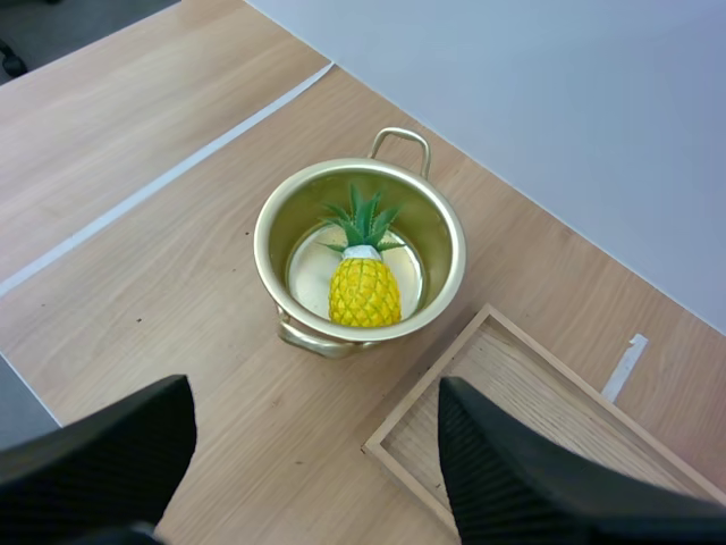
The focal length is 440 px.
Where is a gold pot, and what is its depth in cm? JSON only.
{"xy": [296, 267], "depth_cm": 40.1}
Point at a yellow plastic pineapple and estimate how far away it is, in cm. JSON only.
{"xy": [364, 288], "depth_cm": 34.4}
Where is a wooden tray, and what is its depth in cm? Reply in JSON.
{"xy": [492, 354], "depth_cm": 38.0}
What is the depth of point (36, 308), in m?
0.369
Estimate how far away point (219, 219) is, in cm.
42.5
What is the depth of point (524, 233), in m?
0.453
